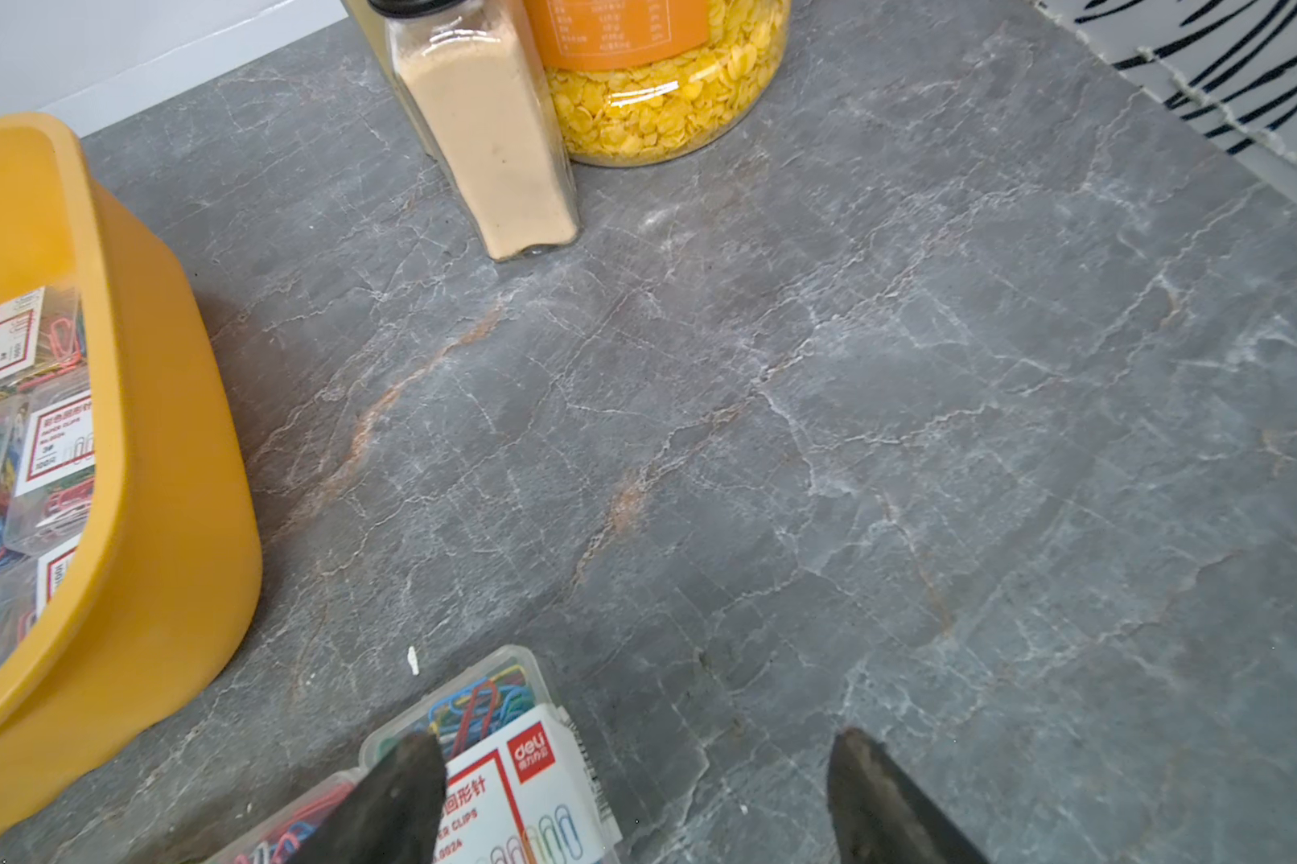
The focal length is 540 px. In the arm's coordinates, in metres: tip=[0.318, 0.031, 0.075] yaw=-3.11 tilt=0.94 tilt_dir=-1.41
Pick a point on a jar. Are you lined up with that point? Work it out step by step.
Jar: pixel (637, 113)
Going straight down, the gripper lands at: (676, 751)
Offset right in the picture ≈ -0.008 m
Offset up in the picture ≈ 0.214 m
Picture right, in the arm's axes = (cos(yaw), sin(yaw)) = (cos(-3.11), sin(-3.11)) = (-1.000, -0.032)
Picture up, in the arm's axes = (-sin(yaw), cos(yaw)) = (0.032, -1.000)
Move = offset right × picture right + offset up × picture up = -0.008 × (-1.000, -0.032) + 0.214 × (0.032, -1.000) = (0.015, -0.214) m
Goal = tip + move = (0.318, 0.031) + (0.015, -0.214) = (0.333, -0.183) m
Length of the move = √(0.015² + (-0.214)²) = 0.215 m
Lined up (within 0.02 m)? 0.215 ≥ 0.02, so no
